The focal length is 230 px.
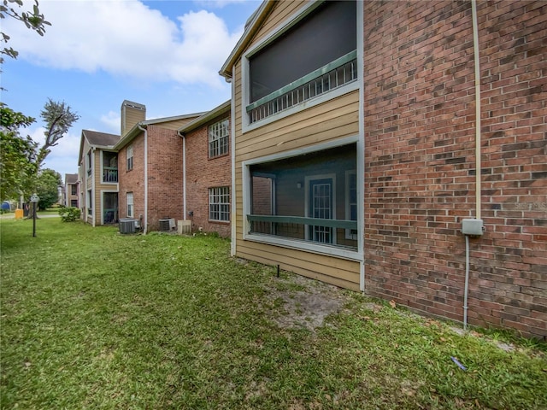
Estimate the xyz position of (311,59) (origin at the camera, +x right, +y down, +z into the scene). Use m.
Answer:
(0.91, -3.50, 5.44)

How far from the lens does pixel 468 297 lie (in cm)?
285

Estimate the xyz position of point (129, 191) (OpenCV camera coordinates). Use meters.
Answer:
(-9.12, -0.84, 14.34)

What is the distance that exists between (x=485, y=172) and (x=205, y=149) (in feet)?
34.3

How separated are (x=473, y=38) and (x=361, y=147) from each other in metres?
1.81

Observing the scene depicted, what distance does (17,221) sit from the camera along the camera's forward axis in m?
19.8

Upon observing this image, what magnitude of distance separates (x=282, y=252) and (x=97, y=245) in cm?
760

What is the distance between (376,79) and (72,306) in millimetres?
6209

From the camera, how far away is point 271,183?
26.9 feet

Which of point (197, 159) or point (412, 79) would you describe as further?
point (197, 159)

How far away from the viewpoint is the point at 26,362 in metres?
2.41

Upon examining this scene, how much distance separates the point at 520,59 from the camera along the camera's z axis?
2.56 meters

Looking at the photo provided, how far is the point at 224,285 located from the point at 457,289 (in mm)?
3734

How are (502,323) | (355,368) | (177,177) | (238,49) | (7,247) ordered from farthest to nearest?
(177,177), (7,247), (238,49), (502,323), (355,368)

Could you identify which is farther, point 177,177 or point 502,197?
point 177,177

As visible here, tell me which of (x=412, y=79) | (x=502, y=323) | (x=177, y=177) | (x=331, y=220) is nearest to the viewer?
(x=502, y=323)

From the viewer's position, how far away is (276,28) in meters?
5.30

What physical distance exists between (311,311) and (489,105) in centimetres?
354

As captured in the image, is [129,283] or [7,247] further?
[7,247]

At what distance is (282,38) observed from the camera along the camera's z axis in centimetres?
543

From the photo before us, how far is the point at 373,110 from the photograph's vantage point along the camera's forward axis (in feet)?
12.2

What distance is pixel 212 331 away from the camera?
115 inches

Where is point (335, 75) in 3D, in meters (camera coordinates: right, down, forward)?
(1.25, -2.60, 4.55)
